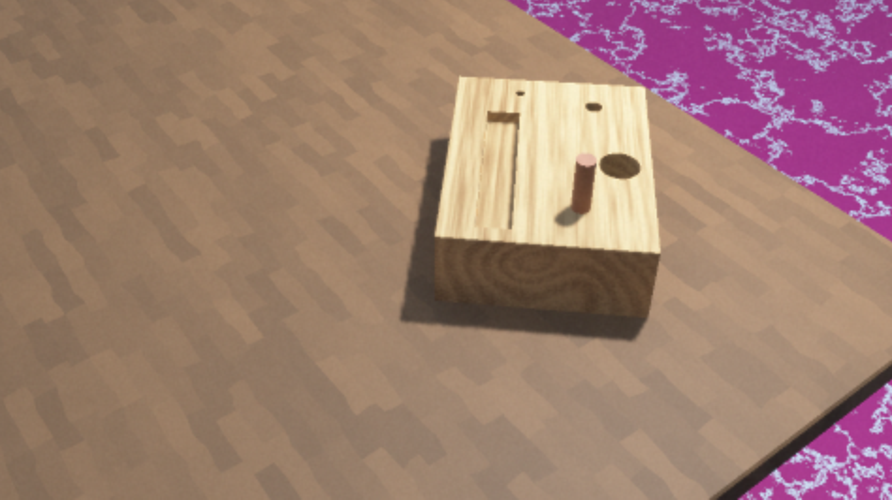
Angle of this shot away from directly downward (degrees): 46
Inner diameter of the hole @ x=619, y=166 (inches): 1.3
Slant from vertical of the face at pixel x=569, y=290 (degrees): 0
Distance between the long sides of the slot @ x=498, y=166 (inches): 1.1
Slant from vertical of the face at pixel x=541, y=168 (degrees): 90
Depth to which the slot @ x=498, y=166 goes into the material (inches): 0.4
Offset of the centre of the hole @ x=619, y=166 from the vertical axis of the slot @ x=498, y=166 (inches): 3.7
